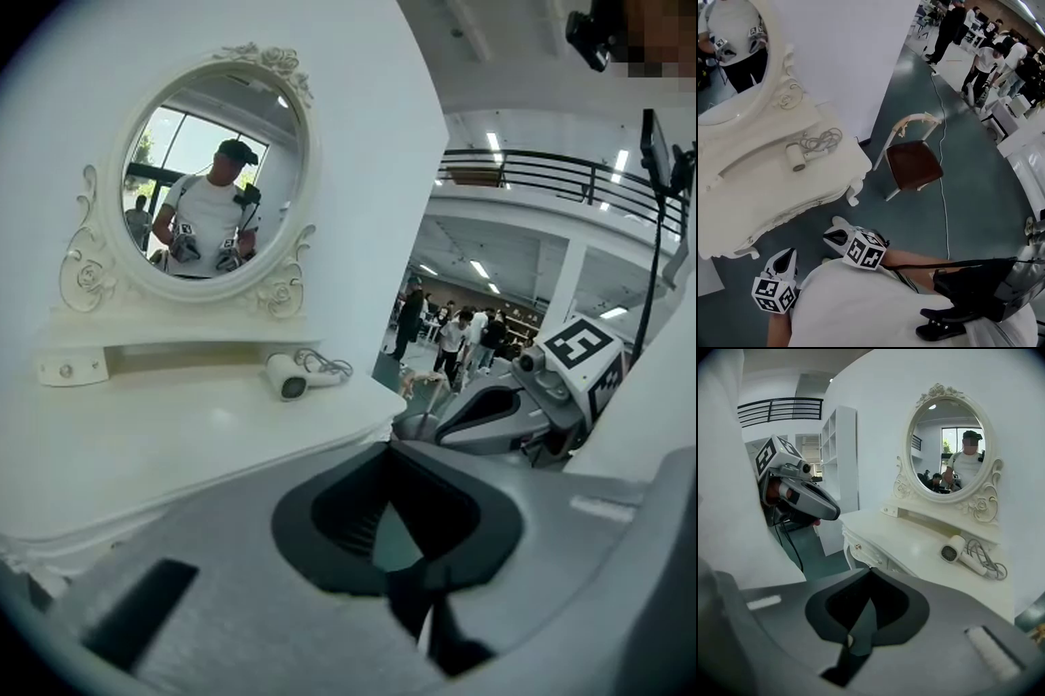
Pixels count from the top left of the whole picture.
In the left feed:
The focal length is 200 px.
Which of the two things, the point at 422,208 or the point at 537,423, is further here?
the point at 422,208

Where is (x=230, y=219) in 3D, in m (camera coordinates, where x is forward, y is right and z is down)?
(0.478, -0.329, -0.342)

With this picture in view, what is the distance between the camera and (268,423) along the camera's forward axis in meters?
0.387

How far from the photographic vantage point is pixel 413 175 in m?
0.779

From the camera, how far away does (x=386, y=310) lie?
107.8 cm

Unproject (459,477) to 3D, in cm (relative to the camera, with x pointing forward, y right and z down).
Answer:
(6.5, 4.2, 5.2)

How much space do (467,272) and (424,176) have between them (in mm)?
3666

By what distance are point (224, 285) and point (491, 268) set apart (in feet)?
15.959

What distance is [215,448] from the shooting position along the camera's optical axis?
298mm

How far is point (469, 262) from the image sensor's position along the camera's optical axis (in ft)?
11.786

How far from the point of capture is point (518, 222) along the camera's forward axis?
1769 mm

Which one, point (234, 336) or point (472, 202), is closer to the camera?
point (234, 336)

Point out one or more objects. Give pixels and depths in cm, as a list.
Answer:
- white hair dryer [287, 378]: 43.8 cm

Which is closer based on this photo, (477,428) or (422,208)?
(477,428)

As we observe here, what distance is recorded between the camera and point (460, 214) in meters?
2.377

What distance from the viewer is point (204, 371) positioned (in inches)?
18.60

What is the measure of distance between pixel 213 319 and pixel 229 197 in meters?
0.328

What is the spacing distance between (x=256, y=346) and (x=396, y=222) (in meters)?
0.803
